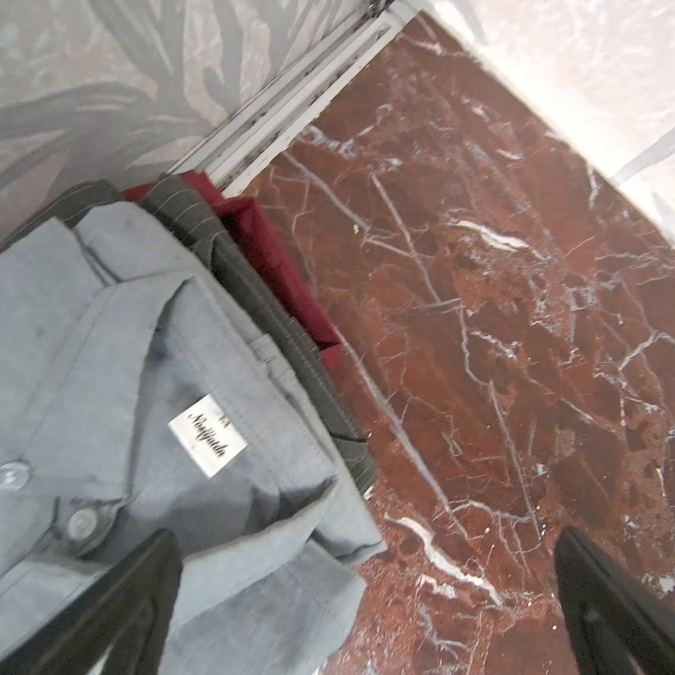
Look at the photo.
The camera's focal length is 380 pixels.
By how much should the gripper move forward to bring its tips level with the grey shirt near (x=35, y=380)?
9.9 centimeters
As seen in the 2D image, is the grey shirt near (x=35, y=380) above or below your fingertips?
Above
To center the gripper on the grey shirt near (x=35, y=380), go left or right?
Left
